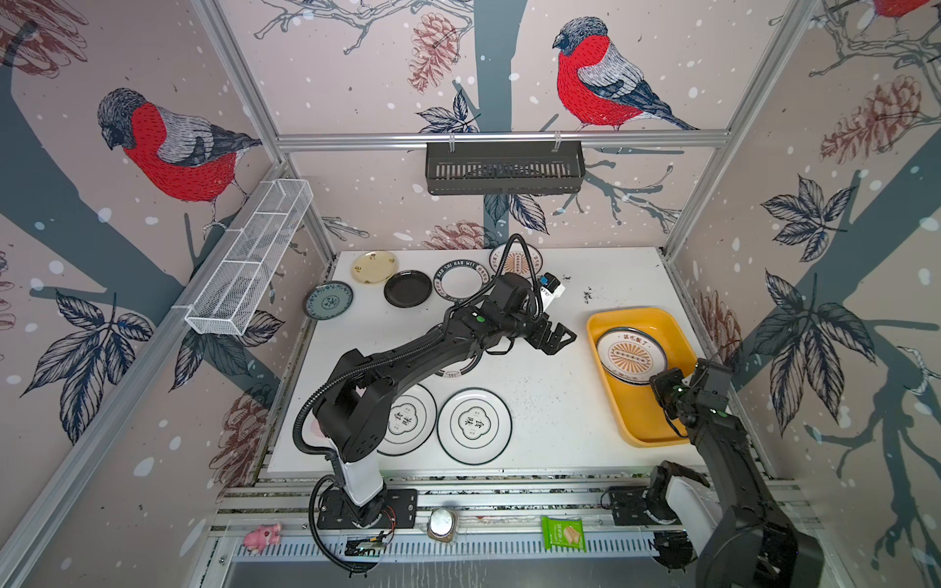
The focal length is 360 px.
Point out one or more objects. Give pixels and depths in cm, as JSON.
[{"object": "black hanging wire basket", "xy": [451, 168], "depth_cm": 95.5}, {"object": "far green lettered rim plate", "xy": [456, 280], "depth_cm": 114.1}, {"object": "black small plate", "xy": [405, 288], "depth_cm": 111.4}, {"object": "yellow small plate", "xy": [369, 266], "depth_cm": 118.6}]
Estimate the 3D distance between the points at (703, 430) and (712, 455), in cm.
4.3
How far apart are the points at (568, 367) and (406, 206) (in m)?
0.691
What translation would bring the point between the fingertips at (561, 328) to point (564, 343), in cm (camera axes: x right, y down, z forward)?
-0.8, 2.3, -5.9
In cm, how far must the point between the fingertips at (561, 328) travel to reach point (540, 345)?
11.0
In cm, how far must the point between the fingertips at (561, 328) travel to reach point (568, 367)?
20.2
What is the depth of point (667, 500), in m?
0.638
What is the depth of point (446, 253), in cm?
126.5
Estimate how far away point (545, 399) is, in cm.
90.1
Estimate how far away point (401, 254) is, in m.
1.234
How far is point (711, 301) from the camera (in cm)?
104.5
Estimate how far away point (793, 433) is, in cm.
77.1
